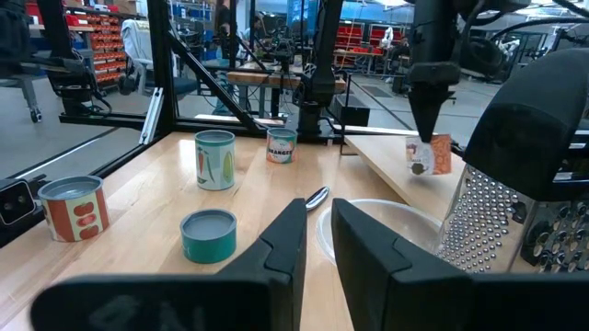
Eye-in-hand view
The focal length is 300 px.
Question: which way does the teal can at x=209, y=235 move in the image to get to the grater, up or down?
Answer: up

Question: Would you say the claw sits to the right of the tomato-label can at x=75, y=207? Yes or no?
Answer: yes

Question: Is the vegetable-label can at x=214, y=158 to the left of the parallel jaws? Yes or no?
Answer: yes

